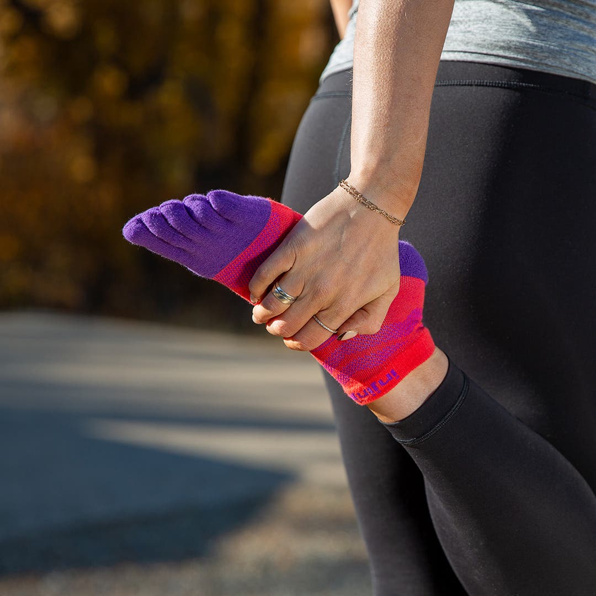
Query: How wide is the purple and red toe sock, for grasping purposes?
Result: About 7.5 centimeters
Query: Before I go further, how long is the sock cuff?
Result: About 7.9 centimeters
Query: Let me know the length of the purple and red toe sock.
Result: About 23.6 centimeters
